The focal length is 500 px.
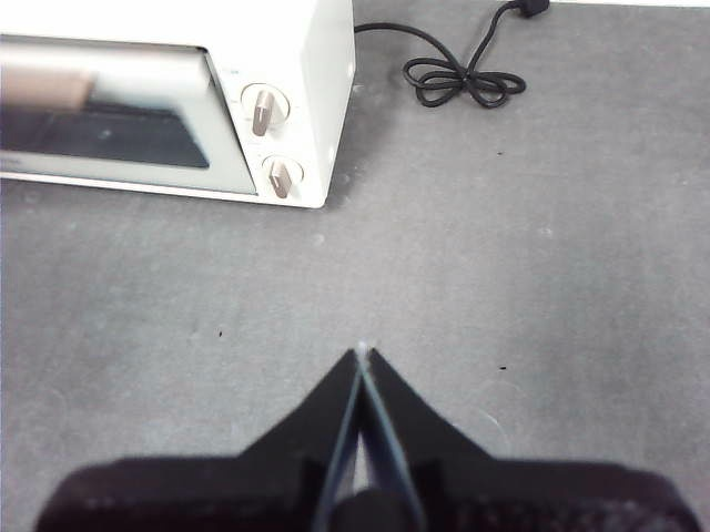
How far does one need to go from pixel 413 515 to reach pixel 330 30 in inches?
16.27

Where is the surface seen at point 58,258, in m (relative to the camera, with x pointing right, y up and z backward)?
(-0.297, 0.006, -0.489)

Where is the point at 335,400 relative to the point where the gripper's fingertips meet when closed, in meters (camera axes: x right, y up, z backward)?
(-0.005, -0.001, 0.036)

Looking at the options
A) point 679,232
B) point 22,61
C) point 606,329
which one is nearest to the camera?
point 22,61

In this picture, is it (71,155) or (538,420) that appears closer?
(538,420)

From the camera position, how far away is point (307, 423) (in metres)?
0.089

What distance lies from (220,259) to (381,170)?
7.65 inches

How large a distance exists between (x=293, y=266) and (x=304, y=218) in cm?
5.7

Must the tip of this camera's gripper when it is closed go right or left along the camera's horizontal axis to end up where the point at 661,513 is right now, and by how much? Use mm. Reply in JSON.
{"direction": "right", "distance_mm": 32}

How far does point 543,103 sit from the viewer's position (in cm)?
58.9

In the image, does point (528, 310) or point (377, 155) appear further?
point (377, 155)

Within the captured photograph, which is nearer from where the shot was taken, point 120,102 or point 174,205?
point 120,102

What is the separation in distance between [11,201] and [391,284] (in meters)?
0.408

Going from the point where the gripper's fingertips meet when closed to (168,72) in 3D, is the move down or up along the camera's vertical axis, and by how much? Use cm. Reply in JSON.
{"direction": "up", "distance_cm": 16.2}

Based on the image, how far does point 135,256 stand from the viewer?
489 mm

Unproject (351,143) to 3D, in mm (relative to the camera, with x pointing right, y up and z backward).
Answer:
(-14, 136, -562)

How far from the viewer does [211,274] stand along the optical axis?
0.477m

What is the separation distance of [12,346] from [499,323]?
43.1 centimetres

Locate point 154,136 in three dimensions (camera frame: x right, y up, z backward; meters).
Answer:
(-0.175, 0.107, -0.421)

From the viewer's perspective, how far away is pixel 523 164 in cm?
54.2

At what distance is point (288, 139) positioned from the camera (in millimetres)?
402

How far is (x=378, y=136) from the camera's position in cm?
56.6

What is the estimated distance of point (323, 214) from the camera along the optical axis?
512 mm

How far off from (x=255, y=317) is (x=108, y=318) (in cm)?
13.3

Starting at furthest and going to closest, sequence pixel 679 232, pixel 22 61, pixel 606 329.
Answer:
1. pixel 679 232
2. pixel 606 329
3. pixel 22 61

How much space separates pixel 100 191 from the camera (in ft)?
1.745

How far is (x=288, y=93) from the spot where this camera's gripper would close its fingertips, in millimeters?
277
